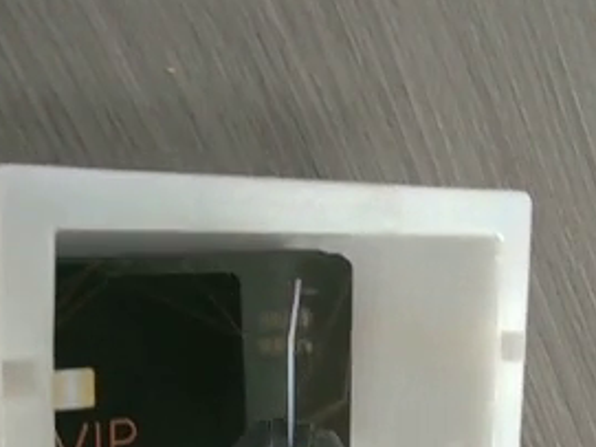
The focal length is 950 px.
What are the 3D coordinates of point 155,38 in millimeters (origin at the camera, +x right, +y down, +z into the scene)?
(-37, -47, 254)

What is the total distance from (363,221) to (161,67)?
0.290 feet

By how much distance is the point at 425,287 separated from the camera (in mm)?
226

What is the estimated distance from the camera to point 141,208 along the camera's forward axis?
0.551ft

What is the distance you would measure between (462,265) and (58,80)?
109 millimetres

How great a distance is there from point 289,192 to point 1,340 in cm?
6.1

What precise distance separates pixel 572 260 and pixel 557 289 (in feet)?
0.039

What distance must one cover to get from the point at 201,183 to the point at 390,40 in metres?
0.135

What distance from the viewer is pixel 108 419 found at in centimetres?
20.6

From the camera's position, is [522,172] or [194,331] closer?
[194,331]

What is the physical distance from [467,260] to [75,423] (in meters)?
0.094

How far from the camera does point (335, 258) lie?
0.784 ft

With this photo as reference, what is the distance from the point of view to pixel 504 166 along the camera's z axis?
318 millimetres

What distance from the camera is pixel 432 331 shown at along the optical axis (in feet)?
0.738

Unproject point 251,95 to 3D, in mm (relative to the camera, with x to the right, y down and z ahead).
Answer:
(-13, -35, 268)

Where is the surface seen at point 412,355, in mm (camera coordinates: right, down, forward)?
(28, 32, 230)

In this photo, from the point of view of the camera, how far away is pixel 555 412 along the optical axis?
333 millimetres

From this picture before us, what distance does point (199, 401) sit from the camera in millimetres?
219

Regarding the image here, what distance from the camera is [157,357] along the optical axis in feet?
0.699
